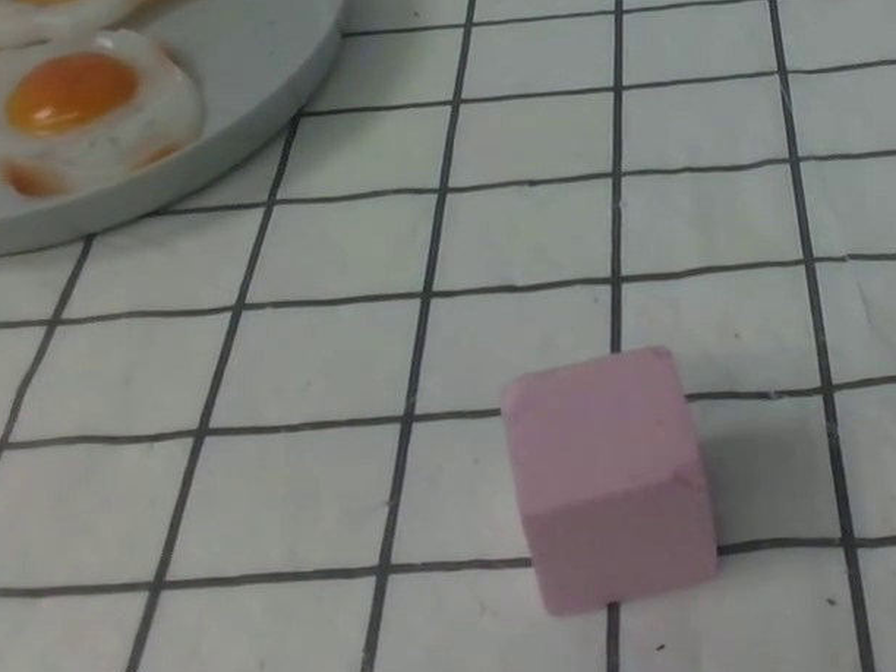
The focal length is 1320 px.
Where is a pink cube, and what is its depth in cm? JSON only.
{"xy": [611, 476], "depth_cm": 23.9}
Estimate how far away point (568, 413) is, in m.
0.251
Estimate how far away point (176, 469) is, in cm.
30.0
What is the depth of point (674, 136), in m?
0.366
